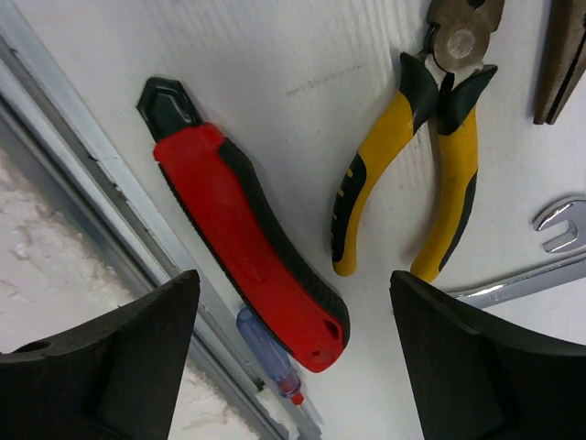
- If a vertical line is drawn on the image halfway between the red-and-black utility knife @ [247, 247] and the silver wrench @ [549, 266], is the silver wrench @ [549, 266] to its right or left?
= right
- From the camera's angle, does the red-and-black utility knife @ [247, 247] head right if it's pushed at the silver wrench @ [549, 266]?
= yes
